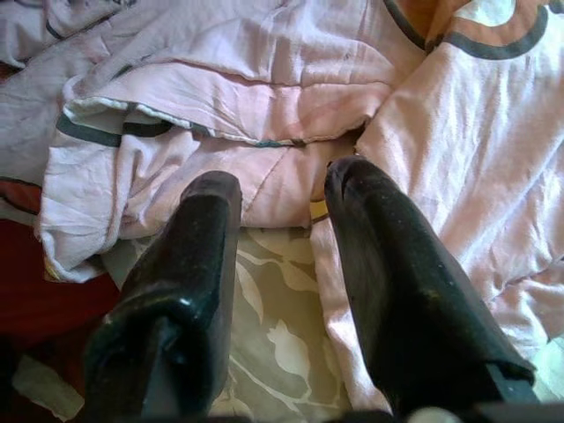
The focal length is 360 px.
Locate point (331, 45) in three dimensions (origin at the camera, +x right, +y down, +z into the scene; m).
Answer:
(0.044, -0.137, 0.295)

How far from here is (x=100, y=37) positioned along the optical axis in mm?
300

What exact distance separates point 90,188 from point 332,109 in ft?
0.628

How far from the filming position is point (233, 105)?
11.29 inches

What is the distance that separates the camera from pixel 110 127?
0.842 ft

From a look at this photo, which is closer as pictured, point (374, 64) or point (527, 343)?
point (527, 343)

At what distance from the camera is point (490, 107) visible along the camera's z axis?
23.9 centimetres

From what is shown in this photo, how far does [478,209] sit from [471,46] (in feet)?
0.365

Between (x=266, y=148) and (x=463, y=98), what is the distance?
0.148 metres

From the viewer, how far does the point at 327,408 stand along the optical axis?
24.1 centimetres

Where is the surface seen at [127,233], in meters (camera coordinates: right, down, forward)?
(-0.120, 0.020, 0.281)

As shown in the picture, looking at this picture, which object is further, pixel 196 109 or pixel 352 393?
pixel 196 109

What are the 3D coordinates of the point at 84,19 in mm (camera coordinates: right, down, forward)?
(-167, -163, 303)

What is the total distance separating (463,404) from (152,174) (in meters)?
0.250

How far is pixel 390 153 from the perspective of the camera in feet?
0.766

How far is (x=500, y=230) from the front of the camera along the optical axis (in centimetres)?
24.6

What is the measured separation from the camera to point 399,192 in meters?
0.075

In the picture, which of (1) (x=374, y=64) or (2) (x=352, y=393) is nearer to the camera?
(2) (x=352, y=393)

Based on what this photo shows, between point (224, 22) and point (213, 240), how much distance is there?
11.36 inches

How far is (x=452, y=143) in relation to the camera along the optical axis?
236 millimetres

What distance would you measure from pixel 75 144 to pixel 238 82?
131mm
